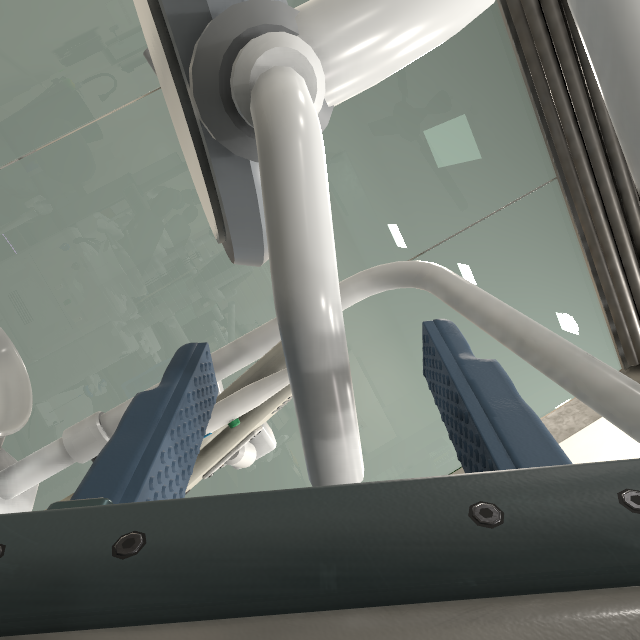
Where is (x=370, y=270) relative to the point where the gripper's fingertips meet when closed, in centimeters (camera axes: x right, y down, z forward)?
(9.8, -10.8, 76.2)

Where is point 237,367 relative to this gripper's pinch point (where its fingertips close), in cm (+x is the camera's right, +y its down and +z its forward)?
(-15.5, 7.7, 74.5)

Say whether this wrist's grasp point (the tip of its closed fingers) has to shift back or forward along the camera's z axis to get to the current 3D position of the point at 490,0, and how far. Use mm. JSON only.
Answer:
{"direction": "forward", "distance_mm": 27}

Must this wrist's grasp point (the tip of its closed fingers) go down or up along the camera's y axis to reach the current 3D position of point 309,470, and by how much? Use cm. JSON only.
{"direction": "down", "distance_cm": 3.4}

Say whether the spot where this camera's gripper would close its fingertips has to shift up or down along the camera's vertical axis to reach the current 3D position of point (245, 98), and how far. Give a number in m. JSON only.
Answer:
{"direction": "up", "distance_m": 0.076}

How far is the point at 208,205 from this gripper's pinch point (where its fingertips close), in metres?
0.126

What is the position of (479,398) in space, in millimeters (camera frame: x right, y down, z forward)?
(38, 19, 114)

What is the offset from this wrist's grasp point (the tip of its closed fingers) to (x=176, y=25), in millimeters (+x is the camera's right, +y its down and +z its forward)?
(-49, -115, 5)

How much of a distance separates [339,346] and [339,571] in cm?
7.3

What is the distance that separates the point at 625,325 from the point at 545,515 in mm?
2040

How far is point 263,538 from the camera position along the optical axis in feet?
0.220

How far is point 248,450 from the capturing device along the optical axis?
27.48 inches

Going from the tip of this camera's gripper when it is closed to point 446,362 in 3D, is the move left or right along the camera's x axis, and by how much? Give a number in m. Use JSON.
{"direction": "right", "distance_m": 0.035}

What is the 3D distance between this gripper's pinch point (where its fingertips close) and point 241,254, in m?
0.104

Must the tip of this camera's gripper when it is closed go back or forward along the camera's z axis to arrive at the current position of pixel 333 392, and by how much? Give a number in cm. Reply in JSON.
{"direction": "back", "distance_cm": 3.1}

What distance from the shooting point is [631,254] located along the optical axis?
1.643 m

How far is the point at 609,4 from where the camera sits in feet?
0.984

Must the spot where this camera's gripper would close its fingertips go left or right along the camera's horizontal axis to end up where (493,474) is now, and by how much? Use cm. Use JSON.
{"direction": "right", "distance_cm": 2.7}

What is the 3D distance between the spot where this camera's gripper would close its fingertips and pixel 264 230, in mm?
84

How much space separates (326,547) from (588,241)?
6.288 feet
